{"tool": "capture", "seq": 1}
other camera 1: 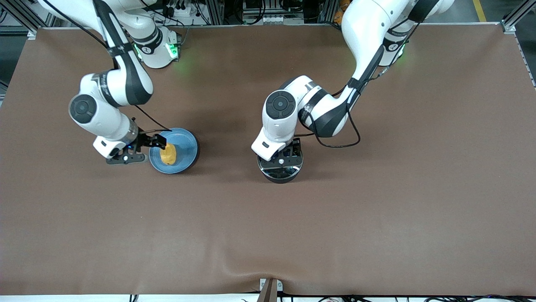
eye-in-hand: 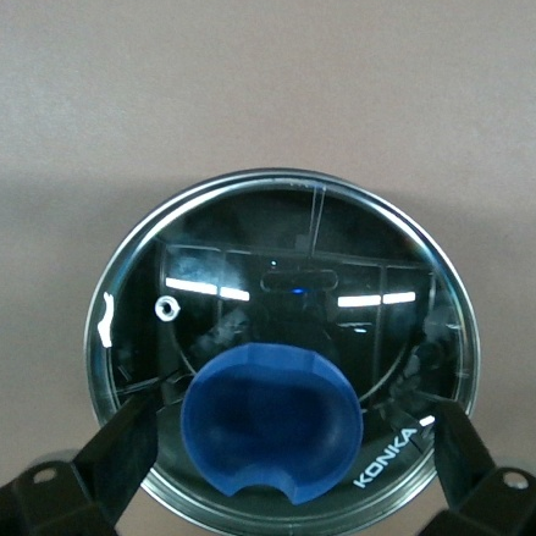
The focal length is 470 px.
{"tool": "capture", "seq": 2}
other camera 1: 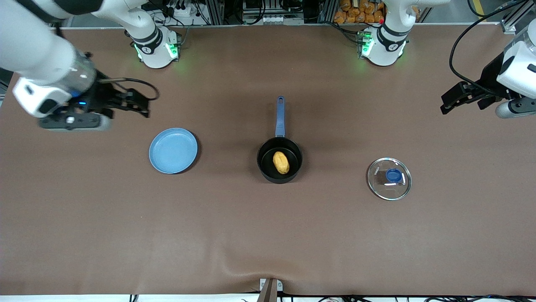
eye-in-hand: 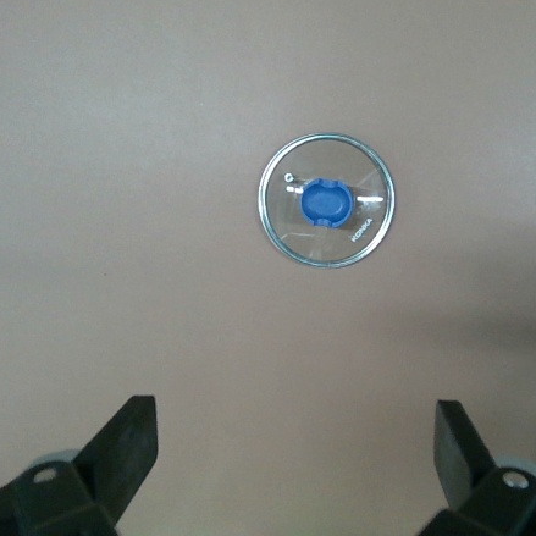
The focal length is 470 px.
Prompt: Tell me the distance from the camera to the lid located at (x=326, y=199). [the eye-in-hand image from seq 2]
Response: Roughly 55.4 centimeters

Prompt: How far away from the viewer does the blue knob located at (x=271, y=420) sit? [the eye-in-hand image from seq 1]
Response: Roughly 16.0 centimeters

